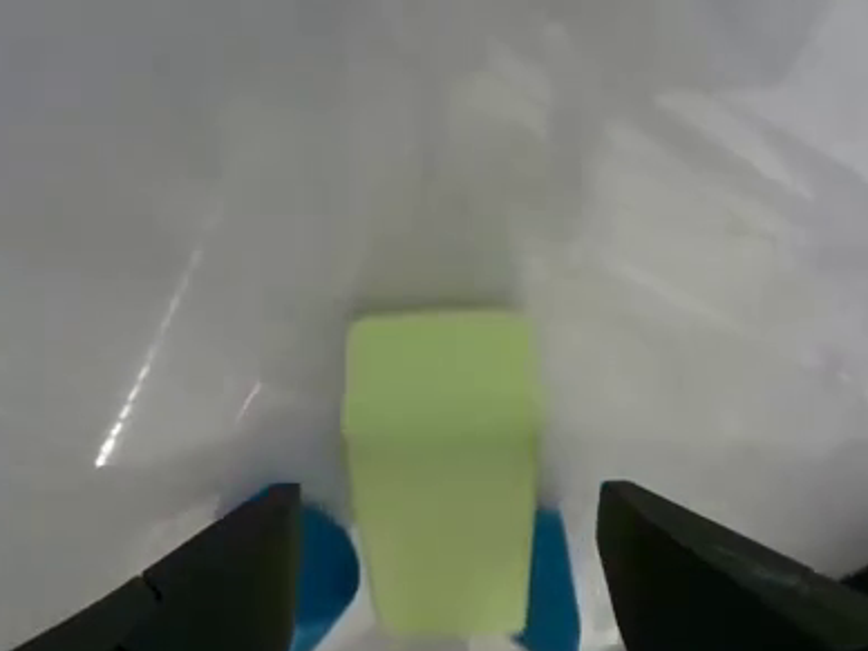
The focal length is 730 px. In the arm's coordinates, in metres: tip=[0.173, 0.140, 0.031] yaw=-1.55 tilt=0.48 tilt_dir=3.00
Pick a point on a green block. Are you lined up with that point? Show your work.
Green block: at (441, 504)
Going straight down, the gripper lands at: (470, 492)
Gap right in the picture ≈ -0.004 m
Gap up in the picture ≈ -0.003 m
Picture right, in the arm's axes = (cos(yaw), sin(yaw)) = (cos(-1.55), sin(-1.55)) = (0.021, -1.000)
Picture up, in the arm's axes = (-sin(yaw), cos(yaw)) = (1.000, 0.021)
Move = gap right * picture right + gap up * picture up = -0.004 * (0.021, -1.000) + (-0.003) * (1.000, 0.021) = (-0.003, 0.004) m
New position = tip + move = (0.173, 0.140) + (-0.003, 0.004) = (0.170, 0.144) m
Distance to move = sqrt((-0.003)^2 + 0.004^2) = 0.005 m
Lined up (within 0.02 m)? 0.005 < 0.02, so yes
